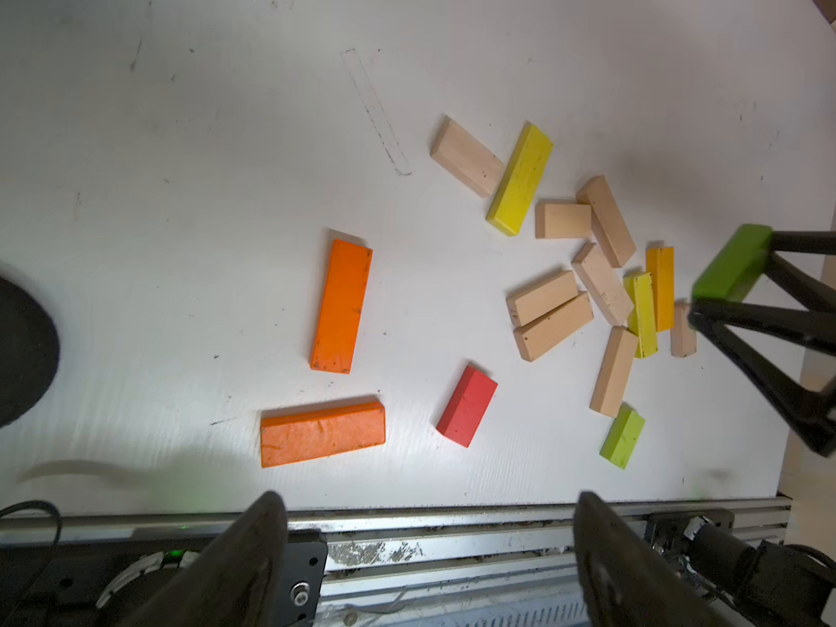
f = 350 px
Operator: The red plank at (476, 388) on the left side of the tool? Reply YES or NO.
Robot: NO
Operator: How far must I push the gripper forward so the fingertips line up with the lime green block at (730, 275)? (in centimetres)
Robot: 12.1
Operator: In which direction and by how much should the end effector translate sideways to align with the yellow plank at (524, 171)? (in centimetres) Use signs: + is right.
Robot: 8.3
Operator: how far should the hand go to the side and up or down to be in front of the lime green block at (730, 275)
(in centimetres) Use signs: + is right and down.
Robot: (16.9, -1.7)
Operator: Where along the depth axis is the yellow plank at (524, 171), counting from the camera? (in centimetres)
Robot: 30.5
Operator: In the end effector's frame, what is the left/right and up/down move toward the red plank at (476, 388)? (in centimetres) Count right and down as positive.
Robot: (4.0, 10.5)
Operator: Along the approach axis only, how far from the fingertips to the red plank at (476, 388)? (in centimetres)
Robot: 18.1
